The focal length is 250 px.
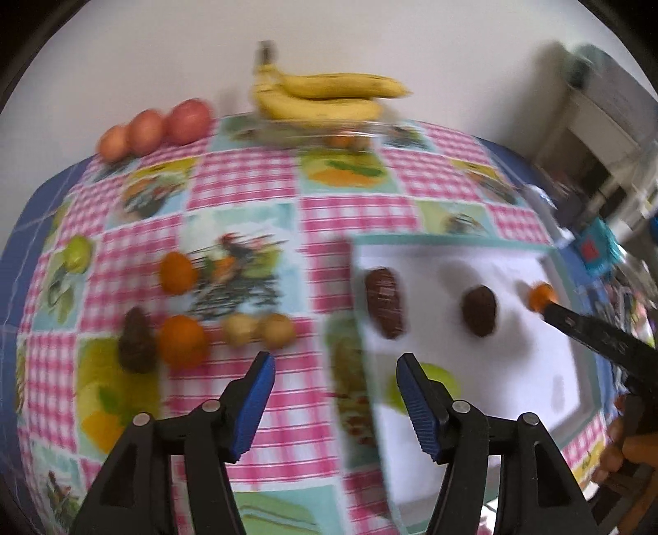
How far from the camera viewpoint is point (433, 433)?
6.6 cm

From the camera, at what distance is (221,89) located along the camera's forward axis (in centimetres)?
30.3

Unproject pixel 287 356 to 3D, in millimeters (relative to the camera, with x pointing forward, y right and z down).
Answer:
(183, -34, 50)

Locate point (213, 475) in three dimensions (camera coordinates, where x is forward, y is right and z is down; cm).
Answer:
(4.5, -3.0, 4.6)

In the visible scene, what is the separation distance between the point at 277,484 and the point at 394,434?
93 mm

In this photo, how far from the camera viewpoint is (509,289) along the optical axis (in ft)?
0.775

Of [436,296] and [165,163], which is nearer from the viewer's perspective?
[436,296]

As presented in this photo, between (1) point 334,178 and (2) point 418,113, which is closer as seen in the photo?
(1) point 334,178

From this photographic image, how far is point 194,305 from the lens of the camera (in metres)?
0.190

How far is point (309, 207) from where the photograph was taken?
9.66 inches

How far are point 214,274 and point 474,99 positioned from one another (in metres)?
0.574

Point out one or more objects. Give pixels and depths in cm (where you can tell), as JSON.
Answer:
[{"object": "green fruit", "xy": [441, 379]}, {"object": "dark fruit", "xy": [136, 345], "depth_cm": 14.0}]

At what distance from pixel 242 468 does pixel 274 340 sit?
0.329 ft

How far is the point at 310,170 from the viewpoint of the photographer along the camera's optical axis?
274 mm

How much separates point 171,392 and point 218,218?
0.170 metres

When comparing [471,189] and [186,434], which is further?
[471,189]

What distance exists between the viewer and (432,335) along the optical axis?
20.1cm

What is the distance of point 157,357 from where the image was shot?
0.162m
